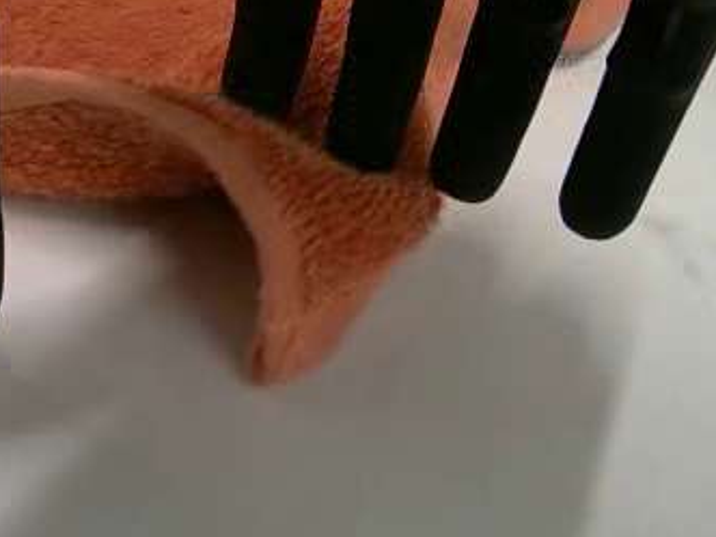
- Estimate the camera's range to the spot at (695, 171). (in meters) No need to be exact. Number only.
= 0.27
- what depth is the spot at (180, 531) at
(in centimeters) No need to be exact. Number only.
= 11
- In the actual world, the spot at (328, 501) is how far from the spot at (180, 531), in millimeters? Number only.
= 23
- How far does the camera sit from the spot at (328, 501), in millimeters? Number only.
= 122
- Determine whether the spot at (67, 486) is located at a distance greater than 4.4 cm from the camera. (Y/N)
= Y
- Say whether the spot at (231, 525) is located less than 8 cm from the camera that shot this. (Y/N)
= N
